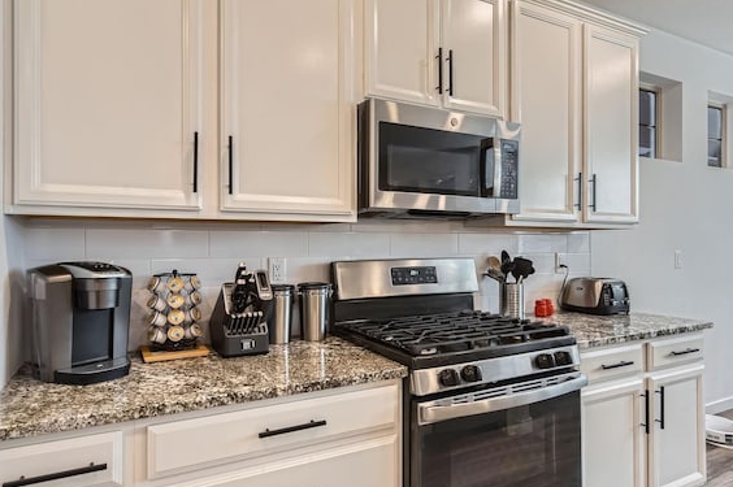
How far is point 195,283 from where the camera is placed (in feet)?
5.59

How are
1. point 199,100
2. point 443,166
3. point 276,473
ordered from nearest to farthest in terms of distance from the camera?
point 276,473 < point 199,100 < point 443,166

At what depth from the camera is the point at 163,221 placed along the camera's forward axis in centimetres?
173

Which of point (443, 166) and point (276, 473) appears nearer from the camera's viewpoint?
point (276, 473)

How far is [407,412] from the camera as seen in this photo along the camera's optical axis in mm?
1485

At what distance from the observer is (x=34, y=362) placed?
1360 mm

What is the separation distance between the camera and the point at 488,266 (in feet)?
8.21

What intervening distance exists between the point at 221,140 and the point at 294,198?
0.31m

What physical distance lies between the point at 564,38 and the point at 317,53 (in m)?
1.32

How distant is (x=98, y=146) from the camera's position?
139cm

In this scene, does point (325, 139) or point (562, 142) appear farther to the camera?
point (562, 142)

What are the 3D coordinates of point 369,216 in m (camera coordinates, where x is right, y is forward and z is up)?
(0.01, 2.08, 0.12)

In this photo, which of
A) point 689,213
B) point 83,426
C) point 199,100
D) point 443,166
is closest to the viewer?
point 83,426

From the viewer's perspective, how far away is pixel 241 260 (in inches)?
74.4

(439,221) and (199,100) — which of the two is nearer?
(199,100)

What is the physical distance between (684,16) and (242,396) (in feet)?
11.0

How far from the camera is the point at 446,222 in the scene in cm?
237

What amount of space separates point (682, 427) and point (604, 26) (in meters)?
1.99

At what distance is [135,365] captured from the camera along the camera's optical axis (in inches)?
59.0

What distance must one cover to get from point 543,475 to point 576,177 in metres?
1.39

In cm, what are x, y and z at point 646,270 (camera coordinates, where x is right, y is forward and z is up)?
(184, 314, -18)

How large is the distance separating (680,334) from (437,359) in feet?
4.66

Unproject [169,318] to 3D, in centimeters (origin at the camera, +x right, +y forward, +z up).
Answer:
(-68, 163, -26)
